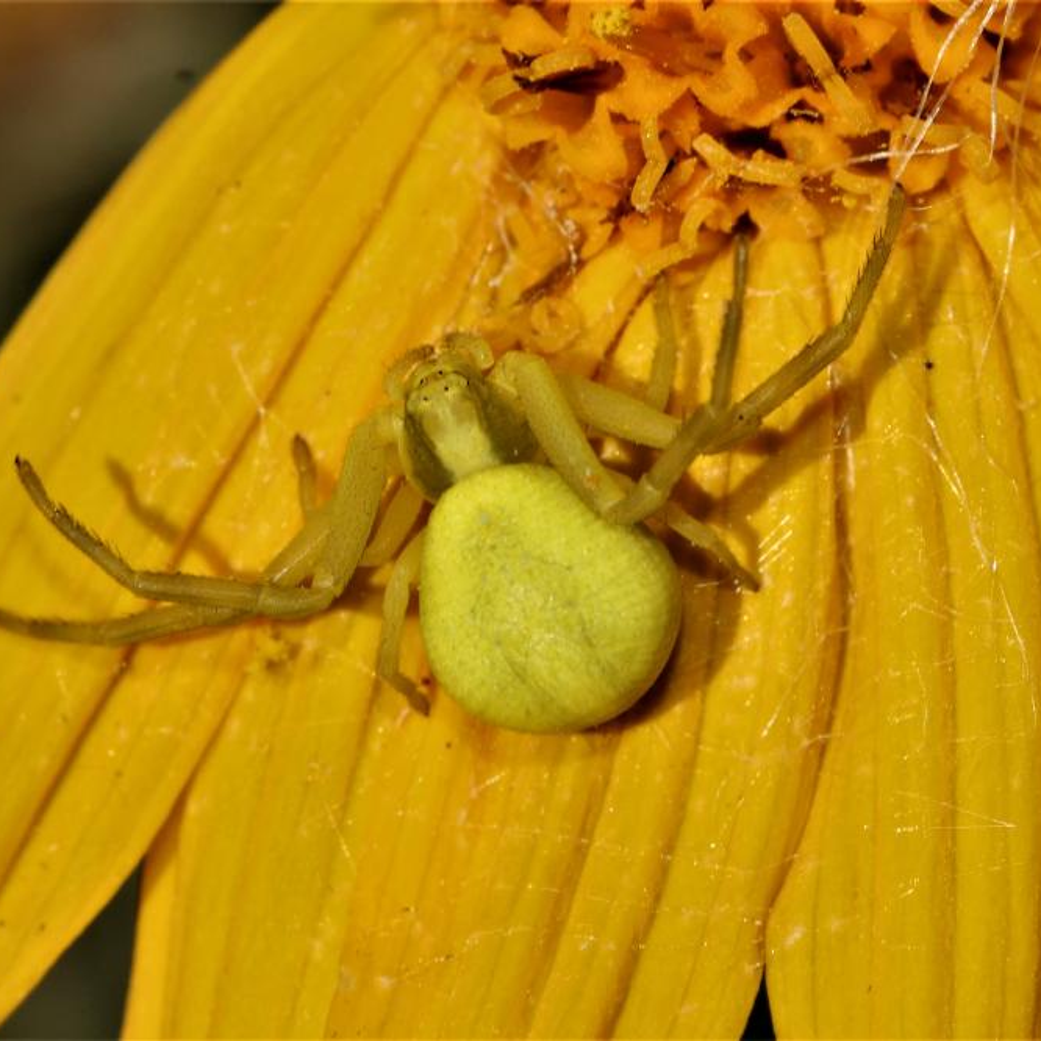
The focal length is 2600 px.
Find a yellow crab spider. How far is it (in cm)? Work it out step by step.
Location: (497, 525)
Opposite edges: (3, 626), (847, 344)
Apparent size = √((847 - 3)² + (626 - 344)²) = 890 px
Actual size ≈ 1.9 cm
Depth = focal length × actual size / apparent size = 2600 × 1.9 / 890 = 5.6 cm
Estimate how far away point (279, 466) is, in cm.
6.1
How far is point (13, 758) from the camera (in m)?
0.061
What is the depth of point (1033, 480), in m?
0.056
